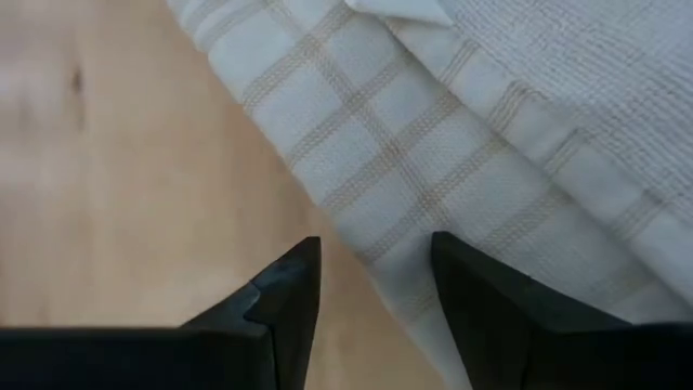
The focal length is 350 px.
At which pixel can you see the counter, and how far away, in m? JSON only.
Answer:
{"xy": [120, 163], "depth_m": 0.138}

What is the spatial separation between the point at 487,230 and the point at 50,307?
0.595 feet

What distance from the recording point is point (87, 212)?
0.472 ft

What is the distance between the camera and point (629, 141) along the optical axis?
3.01 inches

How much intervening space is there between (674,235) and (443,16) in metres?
0.072

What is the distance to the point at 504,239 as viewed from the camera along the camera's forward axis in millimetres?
93

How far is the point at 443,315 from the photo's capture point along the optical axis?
10.2 cm

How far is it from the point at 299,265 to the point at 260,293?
0.57 inches

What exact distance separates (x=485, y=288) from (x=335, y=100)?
0.066m

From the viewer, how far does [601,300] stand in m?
0.086

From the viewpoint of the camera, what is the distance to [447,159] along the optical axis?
9.8cm

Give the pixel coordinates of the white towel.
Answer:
[520,153]

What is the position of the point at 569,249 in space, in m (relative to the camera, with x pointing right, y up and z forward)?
(0.056, -0.014, 0.088)

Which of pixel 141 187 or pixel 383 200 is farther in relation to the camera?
pixel 141 187

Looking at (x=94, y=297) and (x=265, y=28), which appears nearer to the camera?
(x=265, y=28)

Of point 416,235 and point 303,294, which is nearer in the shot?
point 303,294

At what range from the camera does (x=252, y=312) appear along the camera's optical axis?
0.199 ft

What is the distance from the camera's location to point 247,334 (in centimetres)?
4.9

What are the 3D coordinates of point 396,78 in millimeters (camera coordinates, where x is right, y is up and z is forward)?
(15, 34, 102)
